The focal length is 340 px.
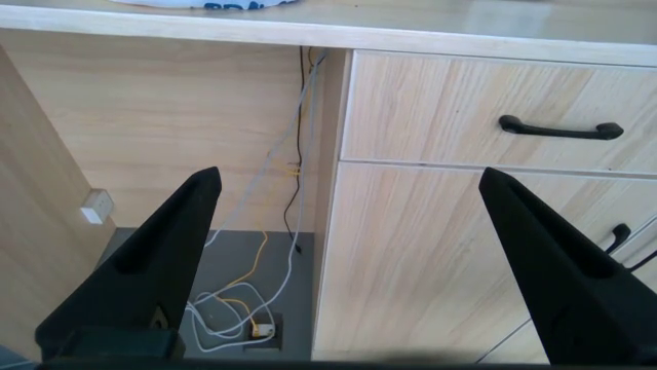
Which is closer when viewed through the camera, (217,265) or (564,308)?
(564,308)

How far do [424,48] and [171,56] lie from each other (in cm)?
60.2

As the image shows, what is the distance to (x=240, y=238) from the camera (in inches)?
44.46

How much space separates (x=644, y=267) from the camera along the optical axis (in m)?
0.548

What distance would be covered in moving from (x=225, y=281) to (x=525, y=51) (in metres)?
0.986

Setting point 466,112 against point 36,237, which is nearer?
point 466,112

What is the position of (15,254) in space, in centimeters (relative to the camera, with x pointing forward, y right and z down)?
(74.9, -70.7, 13.2)

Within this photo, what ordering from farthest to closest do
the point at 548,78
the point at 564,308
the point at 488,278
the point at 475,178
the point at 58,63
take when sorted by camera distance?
the point at 58,63 → the point at 488,278 → the point at 475,178 → the point at 548,78 → the point at 564,308

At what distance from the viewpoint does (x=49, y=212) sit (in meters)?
0.829

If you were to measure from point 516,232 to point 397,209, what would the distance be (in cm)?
32.1

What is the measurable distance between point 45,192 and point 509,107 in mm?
998

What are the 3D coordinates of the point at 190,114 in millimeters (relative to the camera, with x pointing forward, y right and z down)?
(801, -332, -194)

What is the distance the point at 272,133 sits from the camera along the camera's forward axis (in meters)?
0.841

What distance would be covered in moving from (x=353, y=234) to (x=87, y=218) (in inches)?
35.32

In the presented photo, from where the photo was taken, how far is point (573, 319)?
0.082 meters

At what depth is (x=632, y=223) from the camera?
1.530 ft

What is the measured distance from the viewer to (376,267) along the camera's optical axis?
52.4 centimetres

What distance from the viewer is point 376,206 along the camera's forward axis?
0.424 m

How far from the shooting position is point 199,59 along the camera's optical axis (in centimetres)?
69.8

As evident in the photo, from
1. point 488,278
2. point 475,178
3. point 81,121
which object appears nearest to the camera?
point 475,178

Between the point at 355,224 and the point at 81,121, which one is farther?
the point at 81,121

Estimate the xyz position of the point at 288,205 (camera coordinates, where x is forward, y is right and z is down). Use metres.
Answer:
(1.053, -0.123, 0.032)

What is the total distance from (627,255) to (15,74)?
1.204 metres
